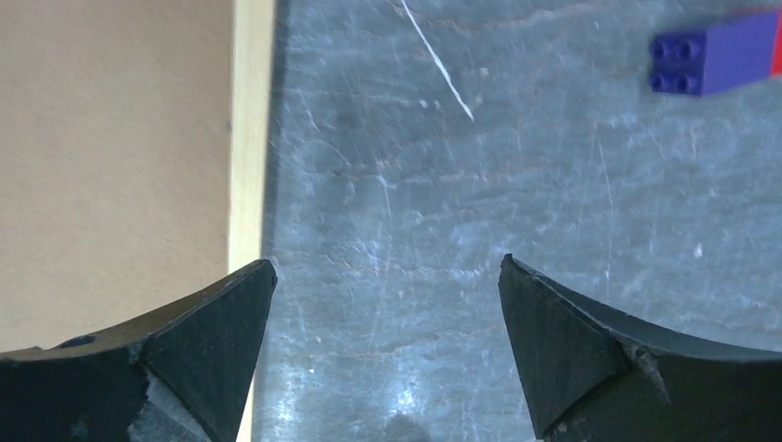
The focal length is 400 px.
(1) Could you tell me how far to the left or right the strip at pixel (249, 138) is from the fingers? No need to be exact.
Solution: left: 0.06 meters
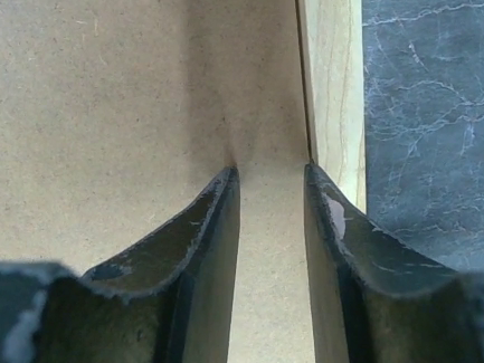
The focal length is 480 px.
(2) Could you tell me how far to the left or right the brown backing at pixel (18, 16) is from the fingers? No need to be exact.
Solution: left: 0.06 meters
